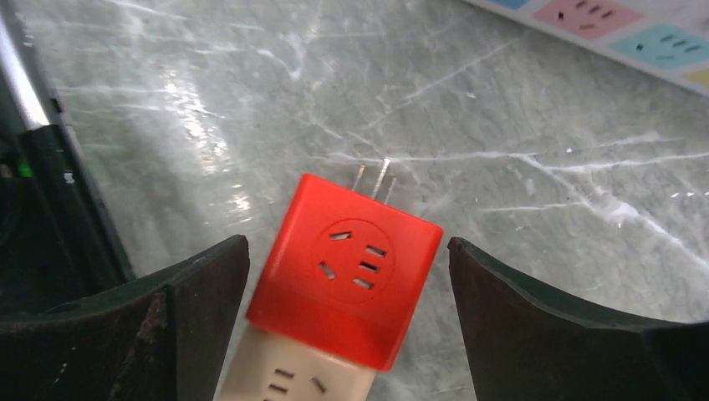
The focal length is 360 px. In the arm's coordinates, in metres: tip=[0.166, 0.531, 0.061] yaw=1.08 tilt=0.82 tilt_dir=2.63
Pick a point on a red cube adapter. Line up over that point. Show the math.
Red cube adapter: at (353, 251)
Going straight down, the gripper lands at: (347, 244)
Gap right in the image ≈ 0.002 m
Gap up in the image ≈ 0.000 m
Image right, in the arm's axes = (cos(yaw), sin(yaw)) = (cos(1.08), sin(1.08)) = (0.471, 0.882)
Image up, in the arm's axes = (-sin(yaw), cos(yaw)) = (-0.882, 0.471)
Move = gap right * image right + gap up * image up = 0.002 * (0.471, 0.882) + 0.000 * (-0.882, 0.471) = (0.001, 0.002) m
Target = tip + move = (0.166, 0.531) + (0.001, 0.002) = (0.167, 0.533) m
Length of the move = sqrt(0.001^2 + 0.002^2) = 0.002 m
Lined up before the move (within 0.02 m)? 0.002 < 0.02, so yes
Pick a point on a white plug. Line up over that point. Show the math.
White plug: at (282, 371)
Going straight down, the gripper lands at: (347, 244)
Gap right in the image ≈ -0.025 m
Gap up in the image ≈ -0.049 m
Image right, in the arm's axes = (cos(yaw), sin(yaw)) = (cos(1.08), sin(1.08)) = (0.471, 0.882)
Image up, in the arm's axes = (-sin(yaw), cos(yaw)) = (-0.882, 0.471)
Move = gap right * image right + gap up * image up = -0.025 * (0.471, 0.882) + (-0.049) * (-0.882, 0.471) = (0.031, -0.045) m
Target = tip + move = (0.166, 0.531) + (0.031, -0.045) = (0.197, 0.486) m
Length of the move = sqrt(0.031^2 + (-0.045)^2) = 0.055 m
Lined up before the move (within 0.02 m)? 0.055 >= 0.02, so no
